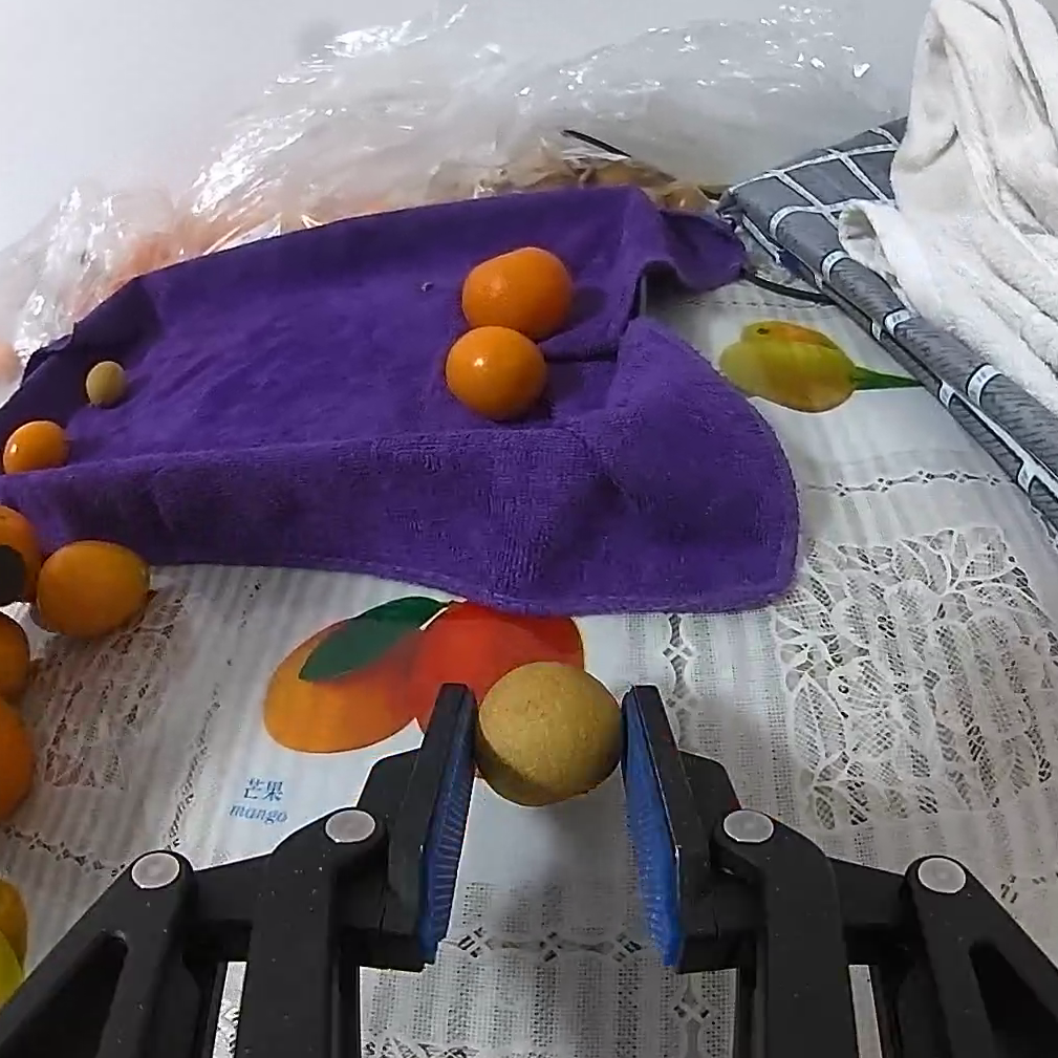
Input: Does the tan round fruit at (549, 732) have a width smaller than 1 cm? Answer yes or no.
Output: no
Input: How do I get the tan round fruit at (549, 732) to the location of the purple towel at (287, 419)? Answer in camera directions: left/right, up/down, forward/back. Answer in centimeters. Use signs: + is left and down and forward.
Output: 10, -8, 13
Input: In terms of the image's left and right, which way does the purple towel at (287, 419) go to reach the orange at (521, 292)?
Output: right
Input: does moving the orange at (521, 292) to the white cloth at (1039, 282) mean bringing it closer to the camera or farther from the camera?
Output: closer
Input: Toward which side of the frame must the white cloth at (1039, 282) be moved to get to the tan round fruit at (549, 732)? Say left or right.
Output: left
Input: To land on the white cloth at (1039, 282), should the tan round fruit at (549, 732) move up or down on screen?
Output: up
